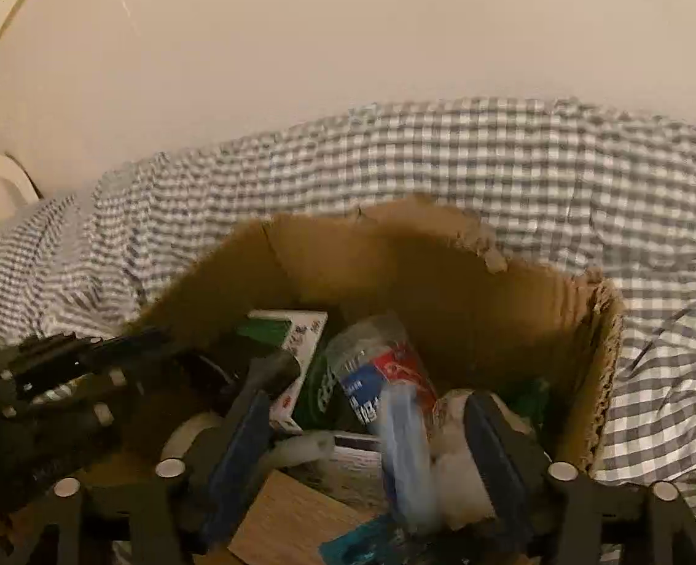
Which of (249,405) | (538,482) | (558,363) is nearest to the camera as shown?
(538,482)

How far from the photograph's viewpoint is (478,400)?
0.10 m

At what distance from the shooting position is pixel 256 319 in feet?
0.93

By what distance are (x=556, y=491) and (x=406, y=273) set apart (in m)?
0.18

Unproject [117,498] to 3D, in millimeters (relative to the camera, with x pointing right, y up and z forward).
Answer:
(-52, -47, 62)

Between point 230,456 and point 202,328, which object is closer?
point 230,456

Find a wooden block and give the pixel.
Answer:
(300,535)

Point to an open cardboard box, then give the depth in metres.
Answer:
(429,277), 0.230 metres

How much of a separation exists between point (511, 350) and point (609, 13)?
33.9cm

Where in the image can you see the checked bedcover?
(674, 227)

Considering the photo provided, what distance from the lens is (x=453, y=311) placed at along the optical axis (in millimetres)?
234

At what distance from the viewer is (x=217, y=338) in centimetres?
27.0

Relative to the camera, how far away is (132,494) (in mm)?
63

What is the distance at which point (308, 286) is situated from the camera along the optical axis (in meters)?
0.29

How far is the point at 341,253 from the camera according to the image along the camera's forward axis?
25.9 centimetres

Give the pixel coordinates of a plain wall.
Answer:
(429,7)

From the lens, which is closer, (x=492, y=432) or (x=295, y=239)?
(x=492, y=432)

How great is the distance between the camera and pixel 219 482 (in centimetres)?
7.2

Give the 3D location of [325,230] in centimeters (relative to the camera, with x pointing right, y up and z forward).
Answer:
(-1.6, 3.5, 25.6)

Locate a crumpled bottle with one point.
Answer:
[380,368]

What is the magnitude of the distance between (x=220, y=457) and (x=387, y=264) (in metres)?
0.18

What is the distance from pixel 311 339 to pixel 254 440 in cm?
16.2
